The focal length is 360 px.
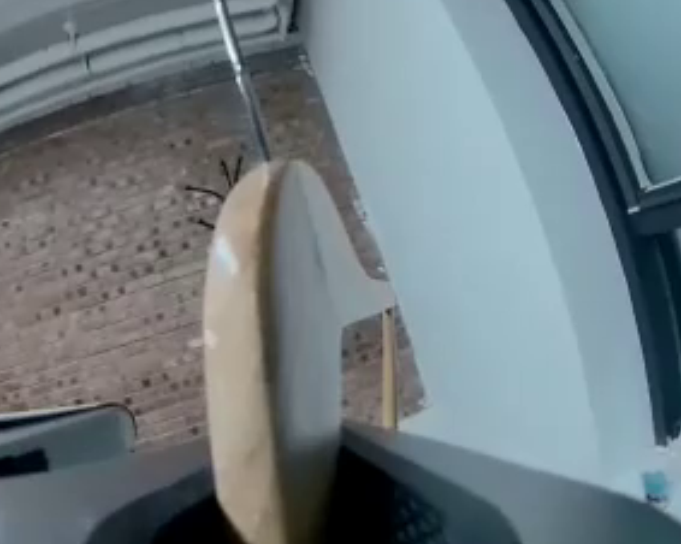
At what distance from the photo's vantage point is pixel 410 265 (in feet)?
5.141

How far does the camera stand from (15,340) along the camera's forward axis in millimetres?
1412

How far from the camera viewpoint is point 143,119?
1634mm

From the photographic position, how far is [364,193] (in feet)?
5.883

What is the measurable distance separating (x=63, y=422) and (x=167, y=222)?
1.681 m

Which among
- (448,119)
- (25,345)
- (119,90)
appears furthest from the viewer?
(119,90)

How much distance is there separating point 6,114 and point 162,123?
845 mm

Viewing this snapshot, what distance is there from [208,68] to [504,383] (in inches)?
79.73

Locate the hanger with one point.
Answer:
(273, 362)

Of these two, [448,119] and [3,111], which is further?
[3,111]

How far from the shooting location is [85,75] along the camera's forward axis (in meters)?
1.350

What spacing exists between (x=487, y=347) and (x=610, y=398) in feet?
1.427

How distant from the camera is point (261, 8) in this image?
4.580 feet

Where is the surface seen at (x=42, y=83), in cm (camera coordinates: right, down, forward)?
(-140.2, -87.5, 126.7)

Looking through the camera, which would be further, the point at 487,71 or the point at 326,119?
the point at 326,119

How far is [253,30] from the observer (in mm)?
1533

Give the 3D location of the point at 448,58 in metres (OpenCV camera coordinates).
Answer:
(0.297, -0.563, 0.865)

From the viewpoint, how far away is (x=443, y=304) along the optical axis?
1.385 meters
